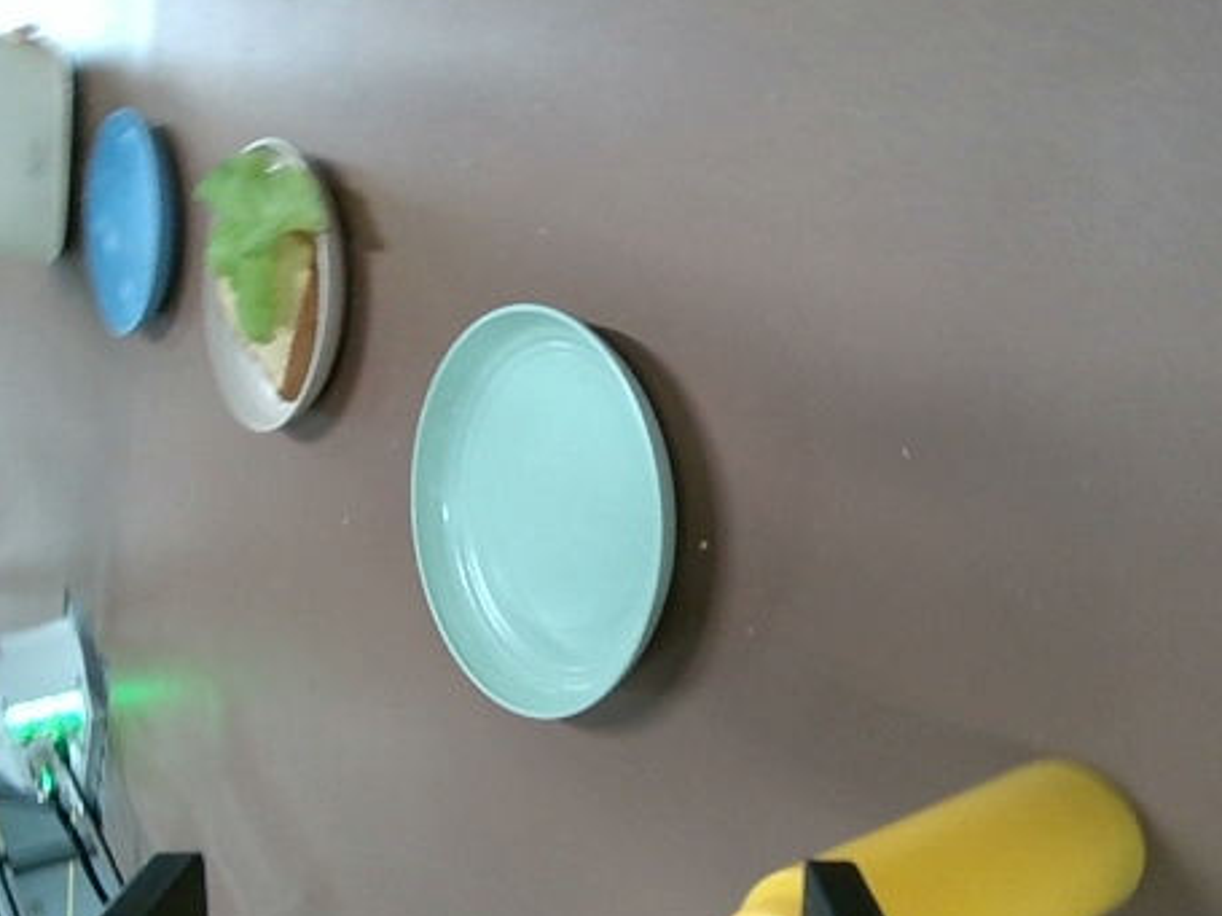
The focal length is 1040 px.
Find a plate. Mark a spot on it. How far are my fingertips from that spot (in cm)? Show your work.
Where the fingertips would meet: pixel (515, 885), depth ~ 16.4 cm
Plate: pixel (538, 468), depth ~ 52.3 cm
Forward = object depth - fingertip depth = 52.3 - 16.4 = 35.9 cm
Right of the fingertips ~ -1.2 cm
Down from the fingertips ~ -7.9 cm
Total distance = sqrt(forward**2 + right**2 + down**2) = sqrt(35.9**2 + (-1.2)**2 + (-7.9)**2) = 36.8 cm
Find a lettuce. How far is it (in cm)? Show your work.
Position in the image: (259, 200)
Edge pixels: (253, 150), (280, 323)
Span in the image = sqrt((280 - 253)**2 + (323 - 150)**2) = 175 px
True span ~ 11.3 cm
Depth = focal length * true span / span in the image = 1040 * 11.3 / 175 = 67.2 cm
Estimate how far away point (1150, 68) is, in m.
0.298
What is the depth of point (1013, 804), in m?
0.294
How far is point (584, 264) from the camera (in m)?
0.496
